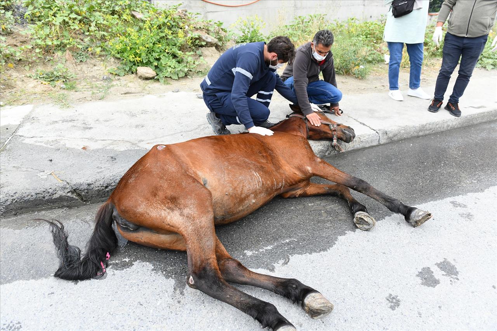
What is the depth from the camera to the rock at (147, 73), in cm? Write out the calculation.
Edge pixels: (136, 73), (156, 73)
Physical size across the line of sight ~ 34.5 cm
Apparent size = 156 - 136 = 20 px
Focal length ~ 310 px
Depth = focal length * physical size / apparent size = 310 * 34.5 / 20 = 534.8 cm
